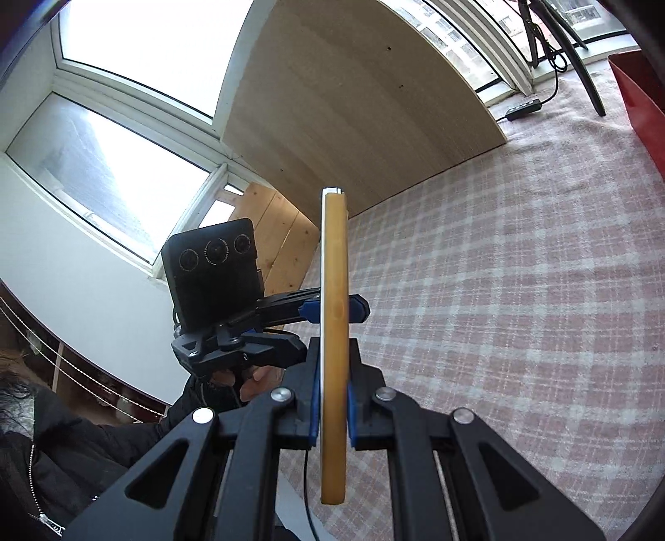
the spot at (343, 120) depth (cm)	39.0
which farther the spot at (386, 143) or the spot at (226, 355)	spot at (386, 143)
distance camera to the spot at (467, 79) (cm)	32.2
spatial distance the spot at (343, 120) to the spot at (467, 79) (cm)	26.3
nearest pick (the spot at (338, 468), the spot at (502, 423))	spot at (338, 468)
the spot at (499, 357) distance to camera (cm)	17.8
